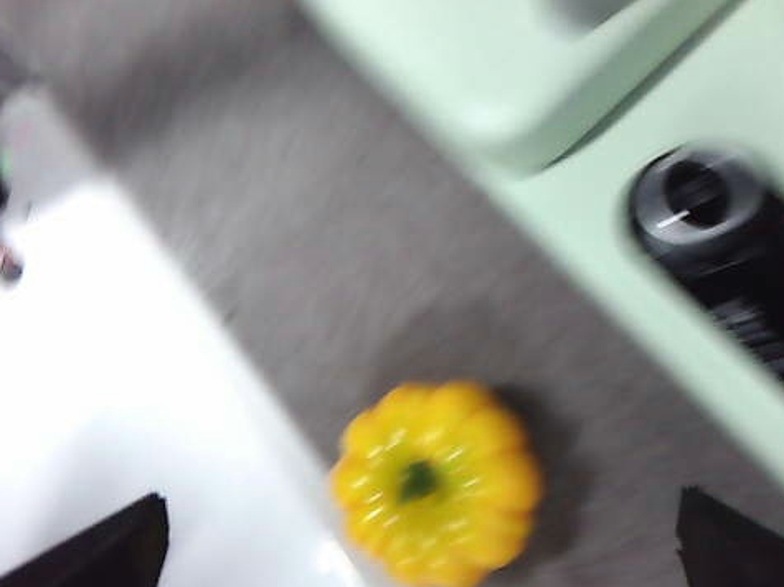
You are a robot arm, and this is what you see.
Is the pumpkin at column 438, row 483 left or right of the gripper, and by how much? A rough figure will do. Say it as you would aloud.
right by five millimetres
